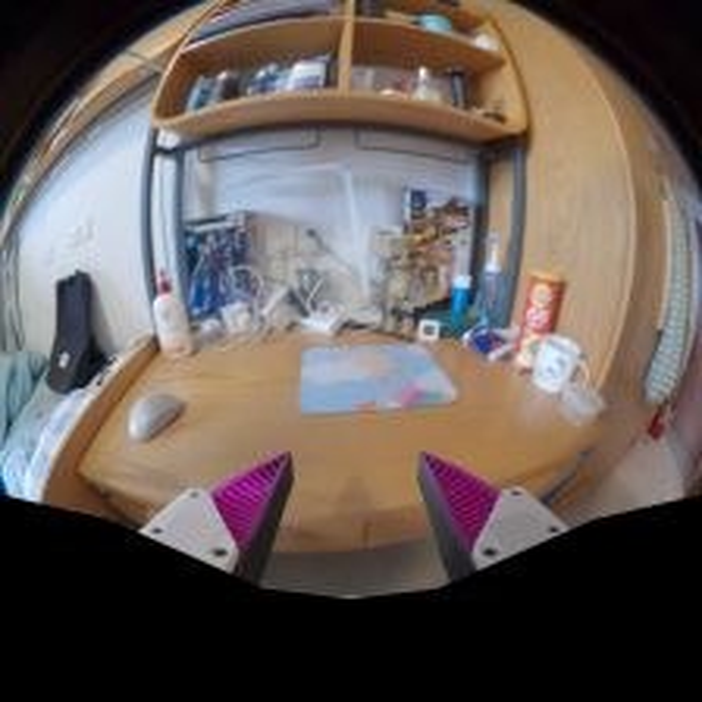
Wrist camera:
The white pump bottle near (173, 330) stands 0.180 m high.
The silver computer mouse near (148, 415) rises 0.034 m from the tabletop.
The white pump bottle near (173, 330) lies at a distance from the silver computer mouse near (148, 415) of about 0.246 m.
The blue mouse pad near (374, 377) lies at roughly 0.487 m from the camera.
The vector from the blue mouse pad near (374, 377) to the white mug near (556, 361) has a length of 0.347 m.
